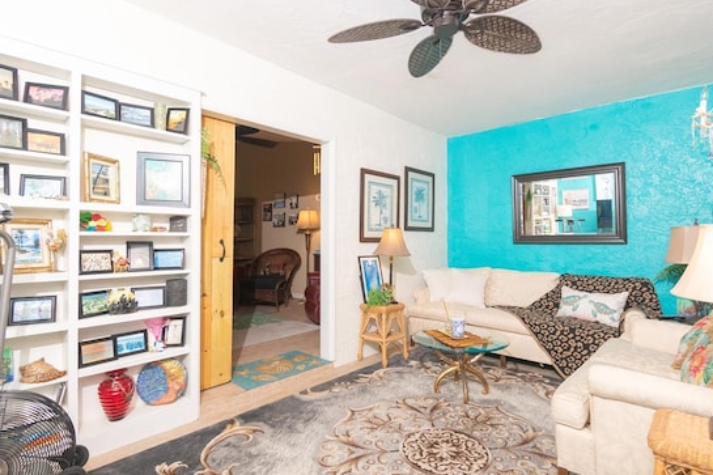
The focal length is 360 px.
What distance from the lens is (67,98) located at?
6.97 feet

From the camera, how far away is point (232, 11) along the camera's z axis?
2.36 m

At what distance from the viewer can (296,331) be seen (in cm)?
481

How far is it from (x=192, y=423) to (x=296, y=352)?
1445 mm

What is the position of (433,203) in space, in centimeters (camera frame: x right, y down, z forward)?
(107, -47, 487)

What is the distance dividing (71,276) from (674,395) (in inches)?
119

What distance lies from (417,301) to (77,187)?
3.32 m

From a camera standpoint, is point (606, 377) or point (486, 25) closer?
point (606, 377)

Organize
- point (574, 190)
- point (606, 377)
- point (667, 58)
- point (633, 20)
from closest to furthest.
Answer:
point (606, 377)
point (633, 20)
point (667, 58)
point (574, 190)

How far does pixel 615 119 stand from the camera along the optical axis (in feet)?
12.1

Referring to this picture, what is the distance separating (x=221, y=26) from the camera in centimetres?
255

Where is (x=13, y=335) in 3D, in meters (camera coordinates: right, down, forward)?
(-1.75, 0.50, 1.96)

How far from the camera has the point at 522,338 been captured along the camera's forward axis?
333 centimetres

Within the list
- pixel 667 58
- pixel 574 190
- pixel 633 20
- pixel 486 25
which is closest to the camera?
pixel 486 25

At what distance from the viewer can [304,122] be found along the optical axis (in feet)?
10.9

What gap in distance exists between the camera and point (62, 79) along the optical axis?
2189mm

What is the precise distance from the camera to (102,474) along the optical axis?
200cm

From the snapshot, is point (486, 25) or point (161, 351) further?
point (161, 351)

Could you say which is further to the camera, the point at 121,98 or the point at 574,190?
the point at 574,190

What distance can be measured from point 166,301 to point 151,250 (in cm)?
36

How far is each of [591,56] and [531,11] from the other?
931mm

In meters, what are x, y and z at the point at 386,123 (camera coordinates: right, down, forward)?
(0.36, -1.33, 4.17)

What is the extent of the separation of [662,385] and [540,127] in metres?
3.54
